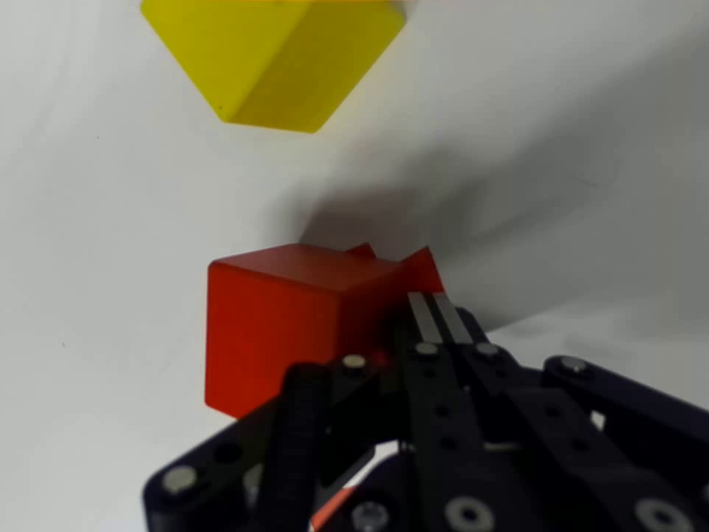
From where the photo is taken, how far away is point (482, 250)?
0.164m

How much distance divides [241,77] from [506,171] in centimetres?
8.3

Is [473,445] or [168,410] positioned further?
[168,410]

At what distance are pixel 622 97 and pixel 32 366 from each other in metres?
0.343

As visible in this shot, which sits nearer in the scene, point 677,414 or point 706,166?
point 677,414

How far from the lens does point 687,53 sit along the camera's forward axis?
13.2 centimetres

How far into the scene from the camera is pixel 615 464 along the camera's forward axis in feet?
0.273

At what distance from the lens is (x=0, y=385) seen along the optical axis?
1.099 ft

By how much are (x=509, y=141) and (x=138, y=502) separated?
26.9 centimetres

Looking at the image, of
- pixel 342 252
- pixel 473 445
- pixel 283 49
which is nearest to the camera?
pixel 473 445

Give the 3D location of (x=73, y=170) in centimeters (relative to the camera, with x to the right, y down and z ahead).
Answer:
(-14.9, -5.1, 26.0)

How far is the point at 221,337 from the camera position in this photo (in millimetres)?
158

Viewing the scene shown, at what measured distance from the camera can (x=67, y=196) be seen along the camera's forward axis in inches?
10.44

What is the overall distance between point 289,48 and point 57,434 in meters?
0.293

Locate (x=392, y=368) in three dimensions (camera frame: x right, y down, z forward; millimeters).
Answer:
(9, 25, 126)

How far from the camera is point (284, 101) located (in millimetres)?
154

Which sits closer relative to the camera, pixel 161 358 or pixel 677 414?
pixel 677 414

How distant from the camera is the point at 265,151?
0.198 metres

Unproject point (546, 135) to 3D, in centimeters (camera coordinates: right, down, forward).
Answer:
(5.6, -3.8, 15.0)

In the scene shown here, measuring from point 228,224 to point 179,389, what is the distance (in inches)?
3.59

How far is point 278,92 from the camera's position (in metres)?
0.148

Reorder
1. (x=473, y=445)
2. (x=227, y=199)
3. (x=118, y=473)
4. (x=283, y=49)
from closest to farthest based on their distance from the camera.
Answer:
(x=473, y=445) → (x=283, y=49) → (x=227, y=199) → (x=118, y=473)

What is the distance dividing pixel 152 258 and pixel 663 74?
21.1cm
